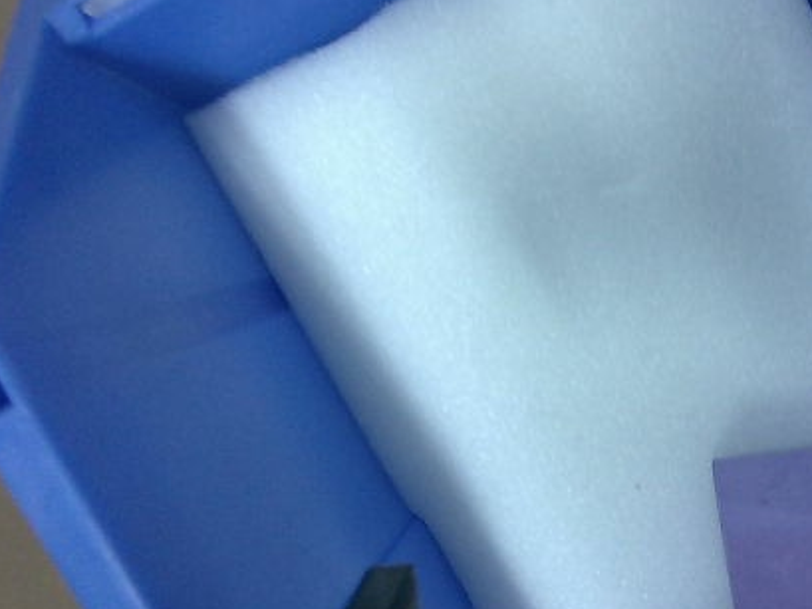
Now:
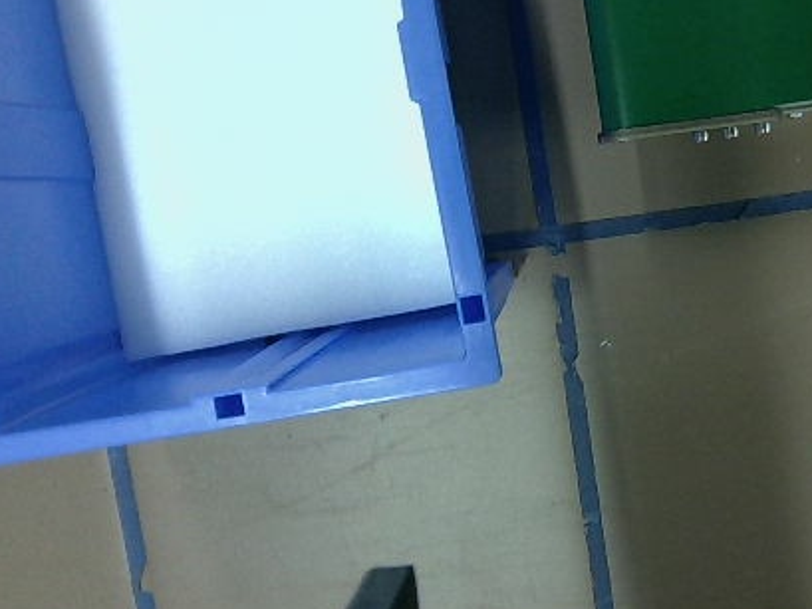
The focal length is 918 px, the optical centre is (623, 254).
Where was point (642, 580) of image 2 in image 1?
out of view
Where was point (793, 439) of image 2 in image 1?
out of view
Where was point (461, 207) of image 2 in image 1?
out of view
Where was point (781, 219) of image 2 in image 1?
out of view
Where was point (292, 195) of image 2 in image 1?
hidden
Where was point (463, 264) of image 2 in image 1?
out of view
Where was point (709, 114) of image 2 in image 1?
out of view
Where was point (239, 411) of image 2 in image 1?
out of view
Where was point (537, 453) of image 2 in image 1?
out of view
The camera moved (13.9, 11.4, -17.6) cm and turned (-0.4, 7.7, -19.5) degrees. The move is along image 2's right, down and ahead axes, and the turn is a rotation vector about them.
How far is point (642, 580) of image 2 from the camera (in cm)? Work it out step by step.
Match in image 1: out of view, so can't triangulate
Estimated depth ≈ 49.4 cm
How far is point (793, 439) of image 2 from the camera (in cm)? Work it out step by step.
Match in image 1: out of view, so can't triangulate
Estimated depth ≈ 49.0 cm
